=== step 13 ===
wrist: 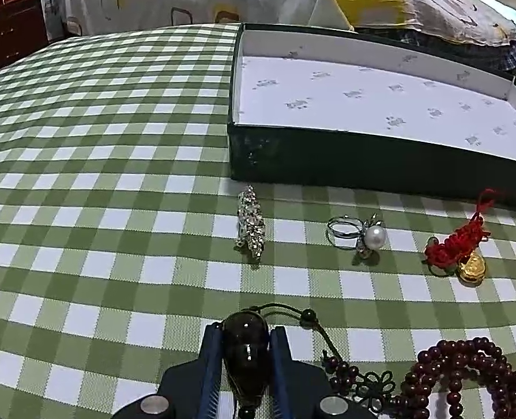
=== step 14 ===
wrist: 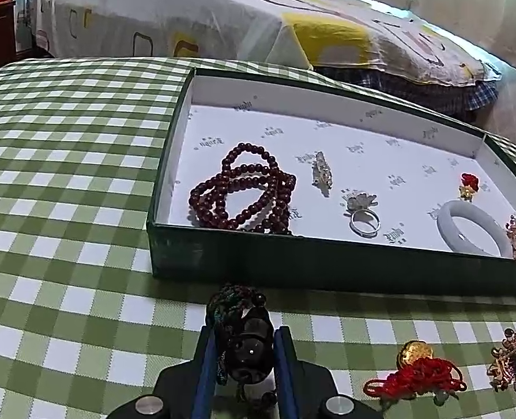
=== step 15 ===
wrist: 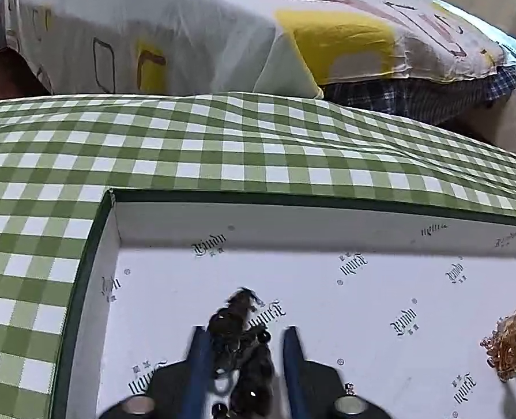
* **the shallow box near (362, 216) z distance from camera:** 0.179 m
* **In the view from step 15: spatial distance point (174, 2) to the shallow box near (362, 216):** 0.393 m
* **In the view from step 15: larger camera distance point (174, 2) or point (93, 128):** point (174, 2)
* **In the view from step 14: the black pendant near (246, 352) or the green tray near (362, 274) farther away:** the green tray
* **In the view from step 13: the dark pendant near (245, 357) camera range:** 0.107 m
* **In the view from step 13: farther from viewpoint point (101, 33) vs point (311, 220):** point (101, 33)
